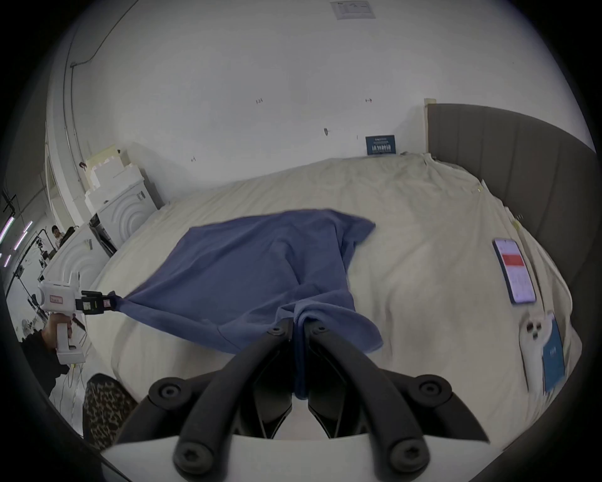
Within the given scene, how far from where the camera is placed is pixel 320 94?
0.75 meters

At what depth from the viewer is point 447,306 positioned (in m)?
0.20

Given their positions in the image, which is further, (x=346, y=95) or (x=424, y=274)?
(x=346, y=95)

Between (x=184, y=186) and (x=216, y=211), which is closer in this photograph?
(x=216, y=211)

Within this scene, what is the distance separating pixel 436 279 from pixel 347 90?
3.276ft

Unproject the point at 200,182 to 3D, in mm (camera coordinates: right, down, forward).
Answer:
(-796, -464, 1209)

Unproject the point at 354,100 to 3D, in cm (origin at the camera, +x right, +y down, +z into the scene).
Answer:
(28.9, -76.9, 74.7)

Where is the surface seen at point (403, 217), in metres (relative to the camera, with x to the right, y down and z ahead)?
(0.248, -0.058, 0.383)

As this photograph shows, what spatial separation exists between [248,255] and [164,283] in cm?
23.8

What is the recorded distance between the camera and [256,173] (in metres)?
1.11

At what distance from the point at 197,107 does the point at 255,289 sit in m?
1.27

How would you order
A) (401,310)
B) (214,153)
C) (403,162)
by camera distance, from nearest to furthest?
(401,310), (403,162), (214,153)

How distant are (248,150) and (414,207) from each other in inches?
40.10

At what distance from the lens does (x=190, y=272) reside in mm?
380

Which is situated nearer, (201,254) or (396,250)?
(396,250)

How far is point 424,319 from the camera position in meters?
0.21

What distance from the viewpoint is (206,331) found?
234mm

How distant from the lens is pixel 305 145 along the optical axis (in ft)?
3.14

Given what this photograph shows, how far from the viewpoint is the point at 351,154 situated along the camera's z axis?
94.9cm

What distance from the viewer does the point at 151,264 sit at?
1.660 feet

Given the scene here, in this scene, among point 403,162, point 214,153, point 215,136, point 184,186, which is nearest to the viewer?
point 403,162

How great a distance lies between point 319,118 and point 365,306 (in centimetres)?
98.7

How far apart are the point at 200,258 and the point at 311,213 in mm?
308
